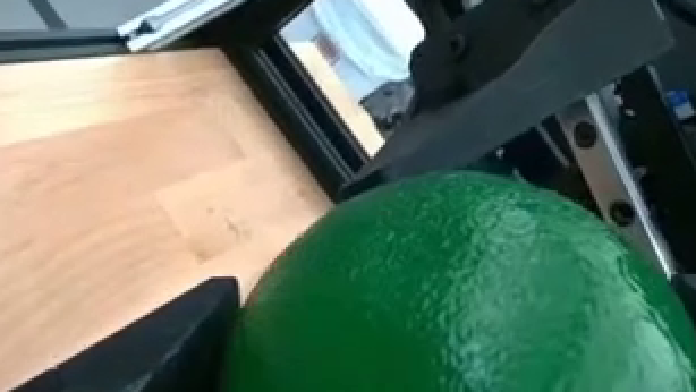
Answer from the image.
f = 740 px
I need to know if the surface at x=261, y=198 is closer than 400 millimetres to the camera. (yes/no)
no
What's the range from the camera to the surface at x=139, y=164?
399 millimetres
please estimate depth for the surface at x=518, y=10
156 millimetres
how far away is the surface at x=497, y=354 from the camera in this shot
73 millimetres
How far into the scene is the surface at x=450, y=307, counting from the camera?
76 millimetres
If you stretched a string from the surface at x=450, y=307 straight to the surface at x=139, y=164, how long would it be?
346 millimetres
